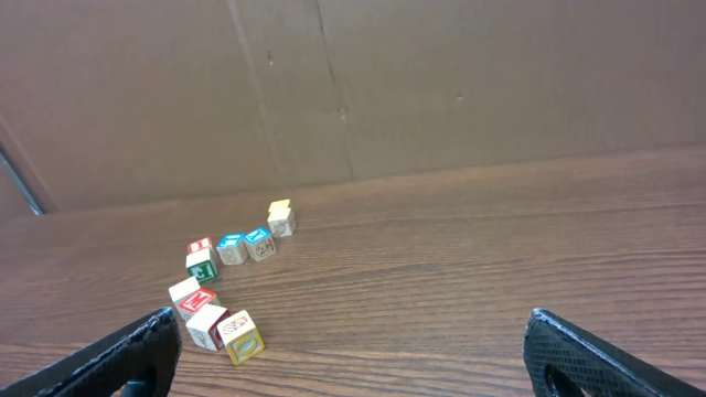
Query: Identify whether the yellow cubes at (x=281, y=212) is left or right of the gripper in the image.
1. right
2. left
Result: 2. left
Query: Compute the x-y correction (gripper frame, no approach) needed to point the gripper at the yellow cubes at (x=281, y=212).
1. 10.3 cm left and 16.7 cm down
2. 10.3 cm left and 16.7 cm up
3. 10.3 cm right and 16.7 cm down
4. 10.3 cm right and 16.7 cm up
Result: 1. 10.3 cm left and 16.7 cm down
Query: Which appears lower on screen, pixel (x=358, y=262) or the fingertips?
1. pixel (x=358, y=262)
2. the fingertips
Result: 2. the fingertips
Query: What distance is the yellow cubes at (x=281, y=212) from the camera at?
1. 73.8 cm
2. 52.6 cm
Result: 2. 52.6 cm
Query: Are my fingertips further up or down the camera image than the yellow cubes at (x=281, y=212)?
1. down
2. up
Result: 1. down
